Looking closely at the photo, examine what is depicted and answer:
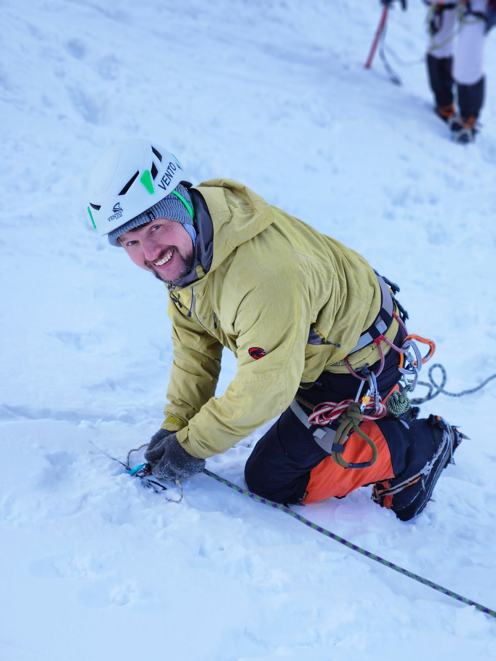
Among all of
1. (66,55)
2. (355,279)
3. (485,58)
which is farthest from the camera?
(485,58)

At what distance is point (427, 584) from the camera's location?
203 cm

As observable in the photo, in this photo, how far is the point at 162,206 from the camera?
1821 millimetres

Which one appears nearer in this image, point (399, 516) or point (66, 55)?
point (399, 516)

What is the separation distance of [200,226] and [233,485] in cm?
113

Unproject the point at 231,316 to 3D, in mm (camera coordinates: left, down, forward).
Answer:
(57, -48, 1858)

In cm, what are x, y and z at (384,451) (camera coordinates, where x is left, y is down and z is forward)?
(-60, 53, 234)

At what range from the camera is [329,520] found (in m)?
2.33

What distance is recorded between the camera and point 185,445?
2.10m

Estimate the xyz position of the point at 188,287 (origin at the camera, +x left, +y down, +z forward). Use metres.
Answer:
(0.22, -0.16, 1.95)

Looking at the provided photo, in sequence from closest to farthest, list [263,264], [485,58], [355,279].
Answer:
1. [263,264]
2. [355,279]
3. [485,58]

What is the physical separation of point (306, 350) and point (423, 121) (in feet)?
18.7

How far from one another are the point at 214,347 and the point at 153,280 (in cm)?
168

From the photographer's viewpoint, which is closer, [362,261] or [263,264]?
[263,264]

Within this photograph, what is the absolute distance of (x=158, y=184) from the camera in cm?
183

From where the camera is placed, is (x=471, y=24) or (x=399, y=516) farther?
(x=471, y=24)

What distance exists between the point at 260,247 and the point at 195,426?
727mm

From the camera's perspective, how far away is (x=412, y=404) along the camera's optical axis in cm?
295

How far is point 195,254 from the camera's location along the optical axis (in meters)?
1.84

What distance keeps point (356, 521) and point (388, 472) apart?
0.26 metres

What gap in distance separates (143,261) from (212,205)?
0.32 m

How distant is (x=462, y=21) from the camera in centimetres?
621

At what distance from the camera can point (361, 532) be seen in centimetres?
227
